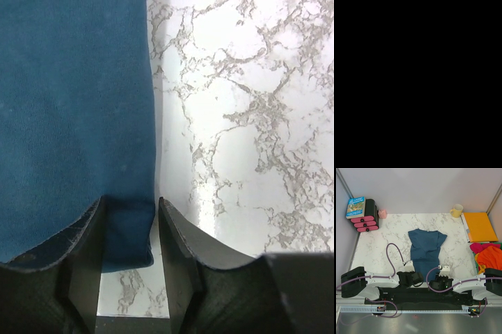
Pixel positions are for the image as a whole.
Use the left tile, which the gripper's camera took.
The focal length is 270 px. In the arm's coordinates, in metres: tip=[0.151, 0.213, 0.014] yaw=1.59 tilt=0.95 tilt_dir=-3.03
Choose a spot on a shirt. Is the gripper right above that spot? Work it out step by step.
Shirt: pixel (33, 104)
Spot straight below the gripper: (132, 205)
Error right in the image ≈ -0.056 m
Error up in the image ≈ 0.057 m
Image right, in the arm's axes = (cos(yaw), sin(yaw)) = (cos(1.59), sin(1.59)) = (-0.019, 1.000)
Image up, in the arm's axes = (-sin(yaw), cos(yaw)) = (-1.000, -0.019)
Move = error right · image right + error up · image up = -0.056 · (-0.019, 1.000) + 0.057 · (-1.000, -0.019) = (-0.056, -0.057) m
Goal = tip + move = (0.151, 0.213) + (-0.056, -0.057) = (0.095, 0.156) m
Distance to move = √((-0.056)² + (-0.057)²) = 0.080 m
Lined up (within 0.02 m)? 0.080 ≥ 0.02, so no
